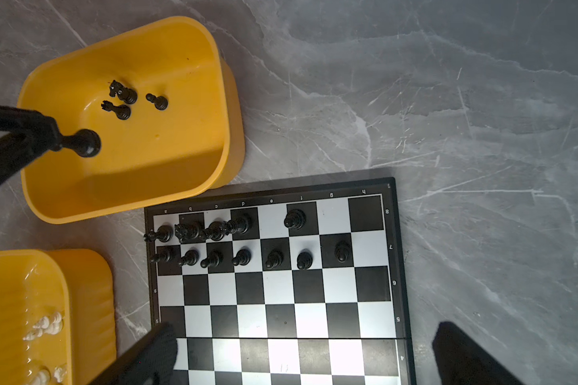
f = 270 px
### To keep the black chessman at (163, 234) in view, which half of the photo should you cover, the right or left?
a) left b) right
b

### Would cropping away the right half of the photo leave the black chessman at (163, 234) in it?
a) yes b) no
a

